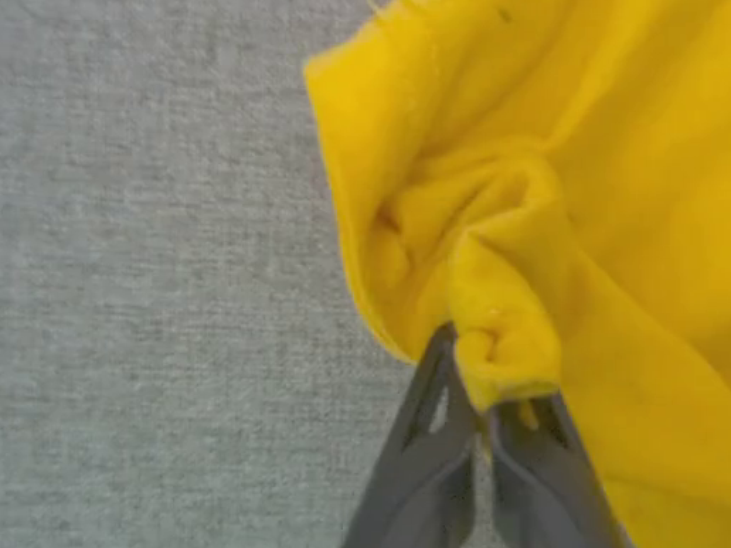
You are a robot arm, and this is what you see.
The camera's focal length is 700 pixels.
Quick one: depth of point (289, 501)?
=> Estimated at 0.121 m.
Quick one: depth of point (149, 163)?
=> Estimated at 0.118 m.
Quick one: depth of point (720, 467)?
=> Estimated at 0.103 m.
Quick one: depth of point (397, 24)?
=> Estimated at 0.099 m.
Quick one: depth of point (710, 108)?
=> Estimated at 0.109 m.
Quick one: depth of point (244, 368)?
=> Estimated at 0.120 m.
